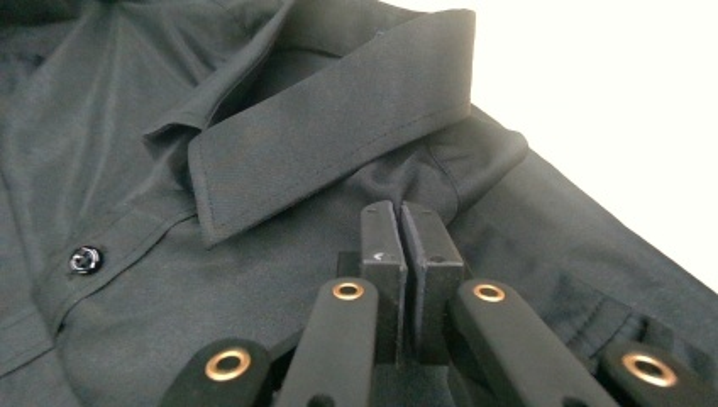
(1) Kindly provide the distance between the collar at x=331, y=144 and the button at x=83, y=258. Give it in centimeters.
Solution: Best guess: 12.9 cm.
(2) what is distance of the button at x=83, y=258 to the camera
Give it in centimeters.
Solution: Looks like 17.1 cm.
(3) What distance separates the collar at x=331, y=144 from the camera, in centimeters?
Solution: Its depth is about 15.5 cm.
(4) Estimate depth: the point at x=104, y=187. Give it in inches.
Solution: Around 7.7 in.
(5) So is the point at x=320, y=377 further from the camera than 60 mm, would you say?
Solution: Nope
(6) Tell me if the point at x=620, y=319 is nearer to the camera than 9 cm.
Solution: Nope
